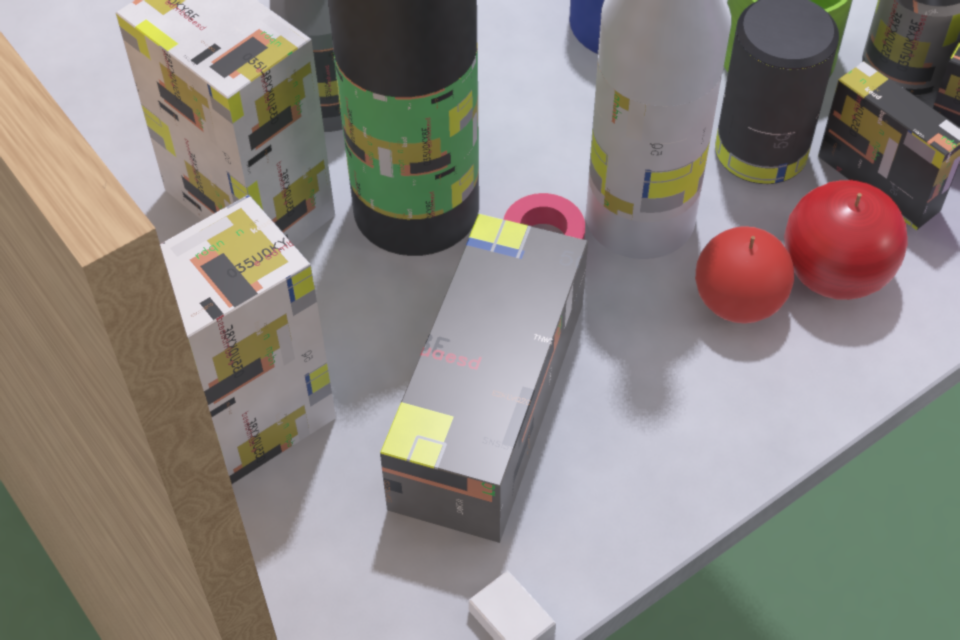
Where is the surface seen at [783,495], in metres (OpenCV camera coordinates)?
(0.185, 0.107, 0.912)

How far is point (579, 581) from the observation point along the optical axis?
2.876ft

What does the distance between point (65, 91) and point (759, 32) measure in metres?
0.51

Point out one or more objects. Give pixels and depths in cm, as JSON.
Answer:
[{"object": "block", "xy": [510, 611], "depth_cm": 84.9}, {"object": "box", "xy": [251, 333], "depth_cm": 81.7}]

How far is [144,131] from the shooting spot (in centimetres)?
108.0

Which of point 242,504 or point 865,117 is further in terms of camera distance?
point 865,117

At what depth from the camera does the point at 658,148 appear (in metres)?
0.92

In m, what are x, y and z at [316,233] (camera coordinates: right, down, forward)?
(-0.112, -0.059, 1.026)

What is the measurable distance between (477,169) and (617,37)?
16.3cm

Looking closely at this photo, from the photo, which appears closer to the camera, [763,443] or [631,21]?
[631,21]

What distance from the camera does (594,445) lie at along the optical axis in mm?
929

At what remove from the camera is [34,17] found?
45.20 inches

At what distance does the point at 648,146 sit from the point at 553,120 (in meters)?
0.18

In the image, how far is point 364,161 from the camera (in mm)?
950

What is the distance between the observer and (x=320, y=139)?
38.03 inches

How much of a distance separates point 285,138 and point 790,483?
378mm

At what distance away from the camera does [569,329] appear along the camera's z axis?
0.95 meters

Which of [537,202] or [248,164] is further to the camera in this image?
[537,202]
